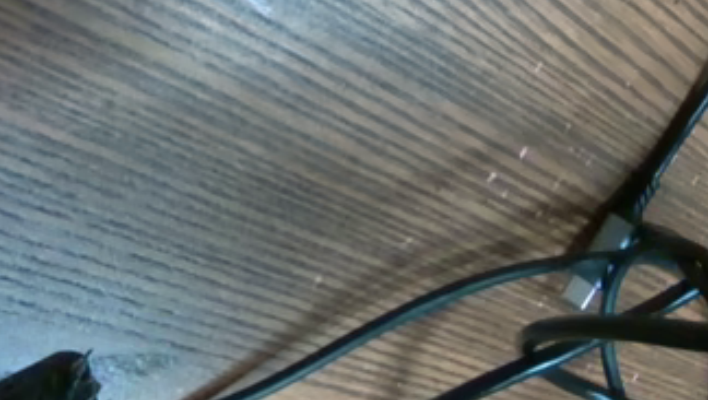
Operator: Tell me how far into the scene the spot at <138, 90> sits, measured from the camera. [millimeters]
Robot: Approximately 151 millimeters.
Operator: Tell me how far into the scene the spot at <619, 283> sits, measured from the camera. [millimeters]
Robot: Approximately 206 millimeters.
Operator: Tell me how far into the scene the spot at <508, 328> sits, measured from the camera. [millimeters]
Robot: Approximately 205 millimeters.
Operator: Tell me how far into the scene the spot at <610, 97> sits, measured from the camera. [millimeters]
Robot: Approximately 187 millimeters.
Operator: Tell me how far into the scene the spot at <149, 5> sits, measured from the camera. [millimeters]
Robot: Approximately 145 millimeters.
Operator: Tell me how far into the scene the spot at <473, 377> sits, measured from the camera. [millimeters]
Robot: Approximately 207 millimeters.
